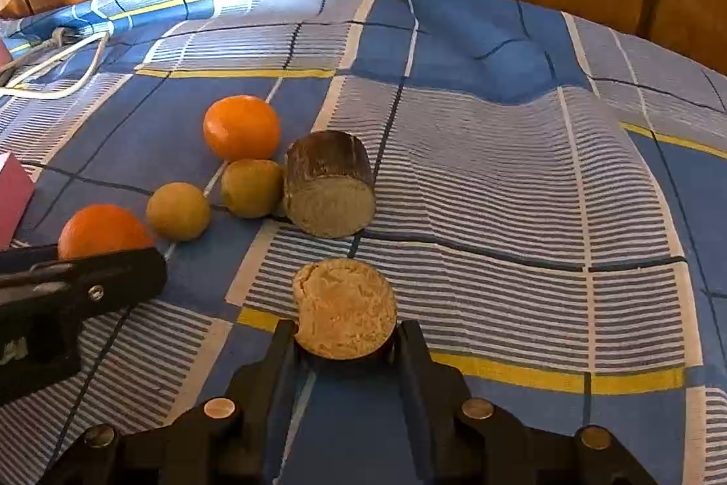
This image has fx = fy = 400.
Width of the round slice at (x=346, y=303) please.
28 mm.
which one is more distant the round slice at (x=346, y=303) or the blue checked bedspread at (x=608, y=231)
The blue checked bedspread.
